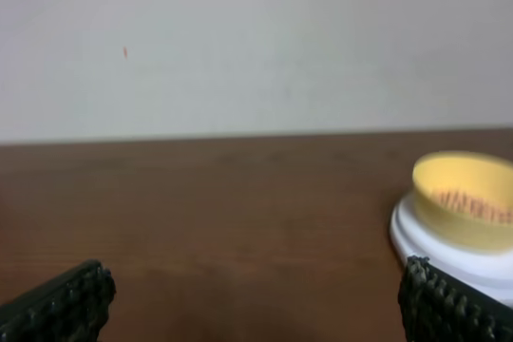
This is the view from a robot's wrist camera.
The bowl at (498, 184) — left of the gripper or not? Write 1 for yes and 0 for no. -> 0
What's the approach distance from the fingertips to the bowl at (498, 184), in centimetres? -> Approx. 21.7 centimetres.
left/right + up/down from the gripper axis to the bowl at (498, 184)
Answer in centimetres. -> Right: 25.6 centimetres and down: 8.4 centimetres.
